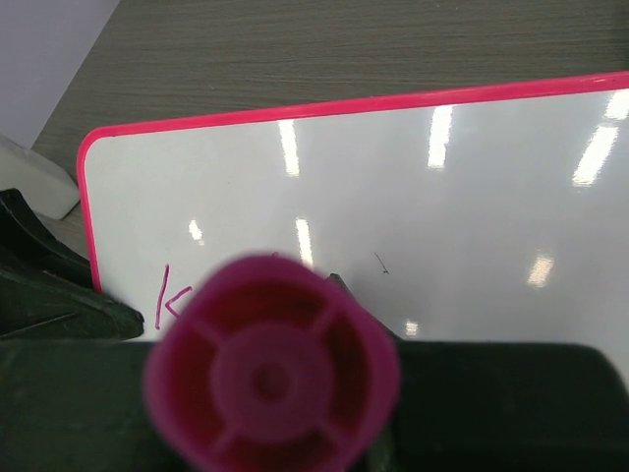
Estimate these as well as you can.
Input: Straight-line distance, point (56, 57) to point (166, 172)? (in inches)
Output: 22.9 in
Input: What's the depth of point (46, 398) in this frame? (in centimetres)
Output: 3.8 cm
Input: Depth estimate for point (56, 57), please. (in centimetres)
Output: 60.8 cm
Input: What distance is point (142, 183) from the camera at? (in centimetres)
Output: 21.2 cm
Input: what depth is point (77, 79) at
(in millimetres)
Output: 576 mm
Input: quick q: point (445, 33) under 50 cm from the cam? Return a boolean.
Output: true
